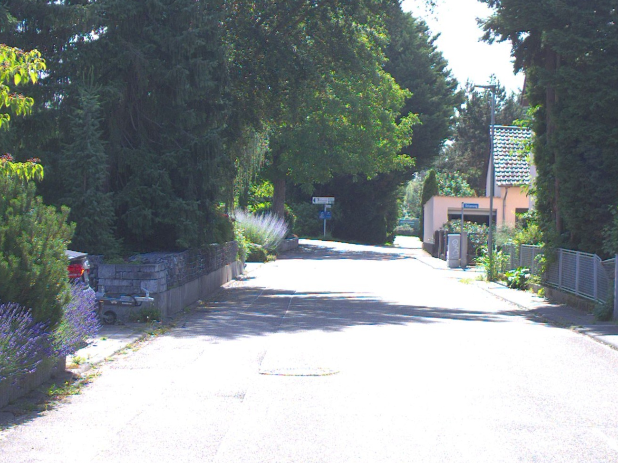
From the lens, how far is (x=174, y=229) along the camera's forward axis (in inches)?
1148

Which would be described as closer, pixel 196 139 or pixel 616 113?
pixel 196 139

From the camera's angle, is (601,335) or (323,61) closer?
(601,335)

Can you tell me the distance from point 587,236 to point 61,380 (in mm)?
20847

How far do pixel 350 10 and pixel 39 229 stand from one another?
2124 centimetres

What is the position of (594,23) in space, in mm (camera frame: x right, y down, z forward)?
(5407, -3926, 30949)

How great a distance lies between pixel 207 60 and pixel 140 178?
259 cm

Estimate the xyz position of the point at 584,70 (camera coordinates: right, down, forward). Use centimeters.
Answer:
(521, -302, 3092)

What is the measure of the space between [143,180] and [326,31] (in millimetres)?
7952

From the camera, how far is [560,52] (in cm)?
3546

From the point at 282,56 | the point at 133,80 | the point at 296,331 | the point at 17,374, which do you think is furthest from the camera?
the point at 282,56

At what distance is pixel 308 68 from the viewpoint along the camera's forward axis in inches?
1312

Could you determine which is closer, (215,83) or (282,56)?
(215,83)

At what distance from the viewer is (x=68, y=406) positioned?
1225cm

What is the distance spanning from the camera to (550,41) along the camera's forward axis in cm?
3515

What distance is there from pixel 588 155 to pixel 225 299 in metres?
8.01

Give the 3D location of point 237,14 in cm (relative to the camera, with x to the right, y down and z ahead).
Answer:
(-129, -390, 2941)

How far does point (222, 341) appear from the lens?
742 inches

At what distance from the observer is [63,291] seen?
12.9m

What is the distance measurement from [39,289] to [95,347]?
2536mm

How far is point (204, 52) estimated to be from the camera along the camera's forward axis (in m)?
28.7

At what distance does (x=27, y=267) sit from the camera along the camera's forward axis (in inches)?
488

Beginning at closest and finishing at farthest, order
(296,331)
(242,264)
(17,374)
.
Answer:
1. (17,374)
2. (296,331)
3. (242,264)
